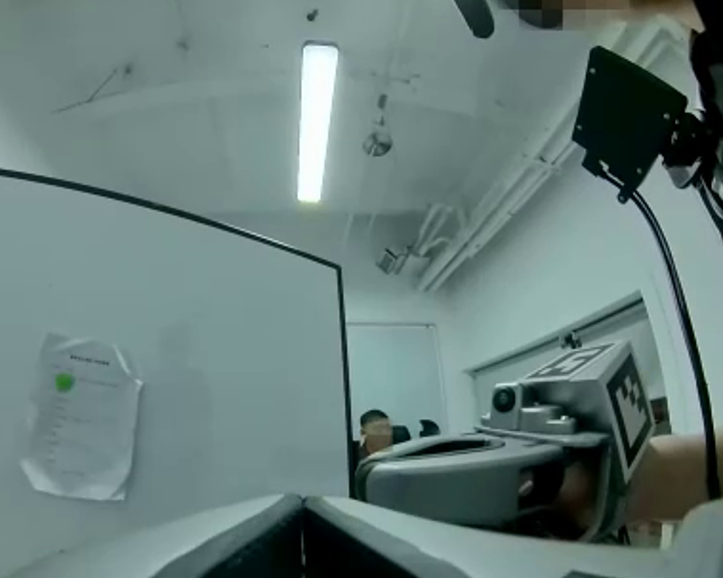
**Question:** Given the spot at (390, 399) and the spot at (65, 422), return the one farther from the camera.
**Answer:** As for the spot at (390, 399) and the spot at (65, 422), the farther away is the spot at (390, 399).

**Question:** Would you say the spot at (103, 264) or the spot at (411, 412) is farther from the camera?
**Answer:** Of the spot at (103, 264) and the spot at (411, 412), the one sitting further away is the spot at (411, 412).

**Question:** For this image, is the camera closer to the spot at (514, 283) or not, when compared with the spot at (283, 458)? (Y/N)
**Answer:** N.

